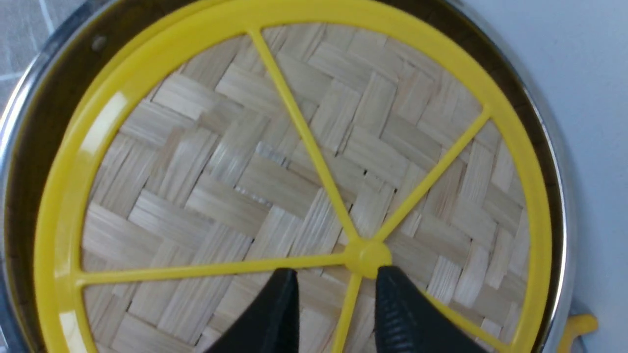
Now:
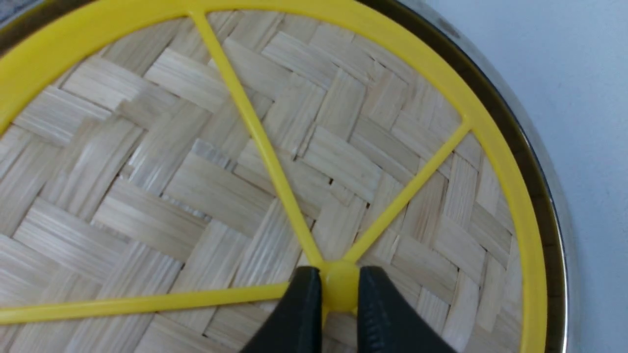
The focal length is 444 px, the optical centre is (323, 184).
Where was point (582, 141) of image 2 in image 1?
[573, 81]
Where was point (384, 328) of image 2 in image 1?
on the gripper
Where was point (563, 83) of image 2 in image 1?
[554, 29]
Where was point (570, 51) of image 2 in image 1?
out of view
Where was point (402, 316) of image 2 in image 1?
on the gripper
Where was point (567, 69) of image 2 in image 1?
[558, 16]
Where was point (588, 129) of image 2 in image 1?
[577, 69]
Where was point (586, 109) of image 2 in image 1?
[575, 51]
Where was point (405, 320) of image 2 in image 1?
on the gripper
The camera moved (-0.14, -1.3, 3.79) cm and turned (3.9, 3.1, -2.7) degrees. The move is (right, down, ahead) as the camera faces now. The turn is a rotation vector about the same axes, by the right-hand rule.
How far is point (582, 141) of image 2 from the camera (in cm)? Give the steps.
Same point in image 1: (573, 81)
Lens distortion: small
Without the rotation = (573, 81) rotated by (-3.9, -3.1, 2.7) degrees = (543, 126)
Disparity in x = 543 − 582 = -39 px
Pixels from centre = 543 − 323 = 220 px
Depth = (focal length × move right − pixels from centre × move ahead) ÷ disparity = (444 × (-0.14) − 220 × 3.79) ÷ (-39) = (-62.16 − 833.8) ÷ (-39) = -895.96 ÷ (-39) = 23.0 cm
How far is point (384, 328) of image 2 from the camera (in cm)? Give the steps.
Same point in image 1: it moves with the camera, so can't triangulate
Estimated depth ≈ 8.4 cm
